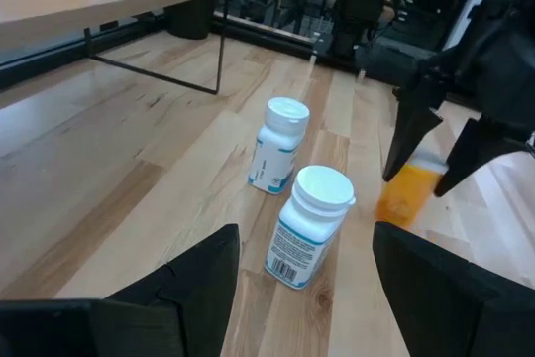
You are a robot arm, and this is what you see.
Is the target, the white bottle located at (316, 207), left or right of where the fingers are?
My answer: right.

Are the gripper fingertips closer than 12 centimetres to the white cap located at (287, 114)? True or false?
false

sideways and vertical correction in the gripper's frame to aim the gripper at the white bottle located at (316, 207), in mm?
It's 15 millimetres right and 29 millimetres down in the gripper's frame.

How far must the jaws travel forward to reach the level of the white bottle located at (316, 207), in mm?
87 millimetres or so.

